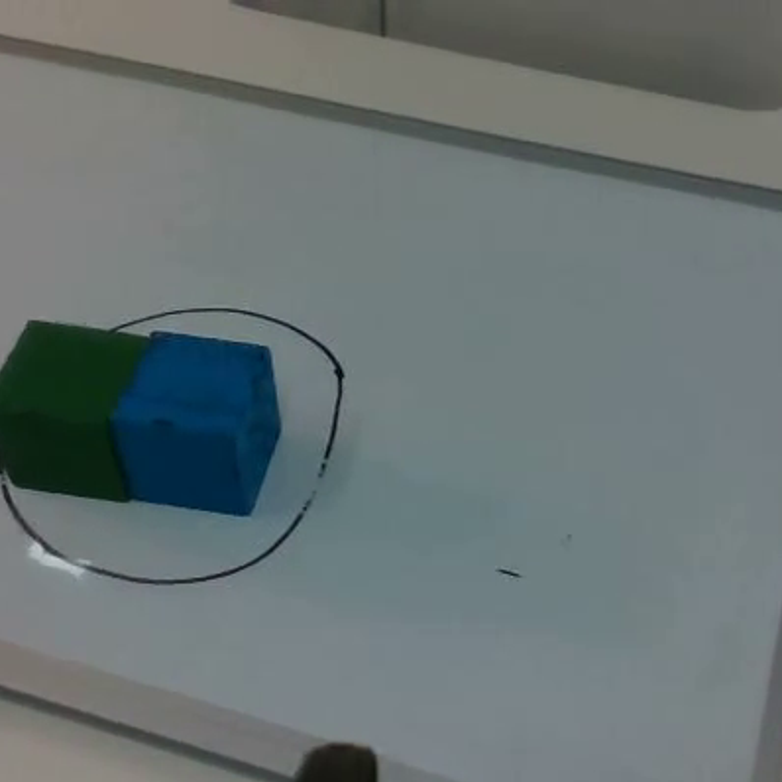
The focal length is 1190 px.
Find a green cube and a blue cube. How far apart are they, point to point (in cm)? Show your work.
Green cube: at (50, 401), depth ~ 46.0 cm
Blue cube: at (193, 423), depth ~ 45.2 cm
Offset in the image plane ~ 5.7 cm
Depth offset = 46.0 - 45.2 = 0.8 cm
Distance = sqrt(offset in the image plane**2 + depth offset**2) = sqrt(5.7**2 + 0.8**2) = 5.8 cm
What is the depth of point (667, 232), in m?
0.612
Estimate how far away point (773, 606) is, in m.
0.462
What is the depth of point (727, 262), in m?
0.597
